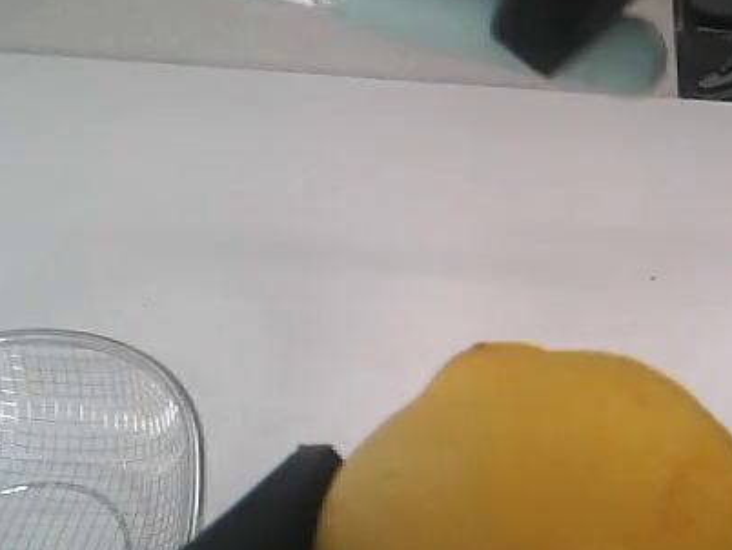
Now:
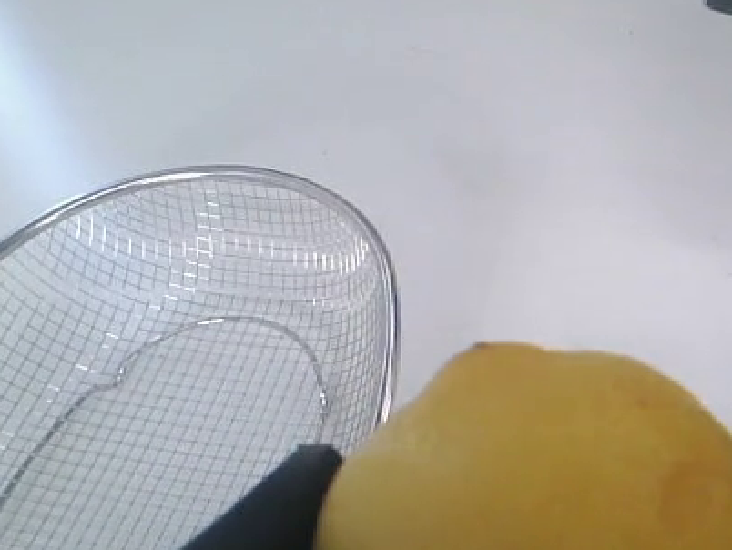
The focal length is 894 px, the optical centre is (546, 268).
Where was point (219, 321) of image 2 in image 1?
[23, 489]
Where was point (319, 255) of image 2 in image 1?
[130, 416]
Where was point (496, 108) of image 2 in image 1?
[323, 253]
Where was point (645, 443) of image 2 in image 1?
moved
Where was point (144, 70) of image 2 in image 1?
out of view
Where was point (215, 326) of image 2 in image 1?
[19, 495]
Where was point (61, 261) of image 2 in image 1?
out of view
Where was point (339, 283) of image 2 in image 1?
[150, 443]
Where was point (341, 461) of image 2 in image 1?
on the gripper
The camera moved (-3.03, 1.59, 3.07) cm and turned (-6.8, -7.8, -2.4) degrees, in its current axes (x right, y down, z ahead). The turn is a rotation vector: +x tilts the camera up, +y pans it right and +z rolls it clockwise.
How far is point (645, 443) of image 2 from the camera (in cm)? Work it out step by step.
Same point in image 1: it moved, so can't triangulate
Estimated depth ≈ 9.8 cm
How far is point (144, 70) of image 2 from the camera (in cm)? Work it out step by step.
Same point in image 1: out of view, so can't triangulate
Estimated depth ≈ 59.0 cm
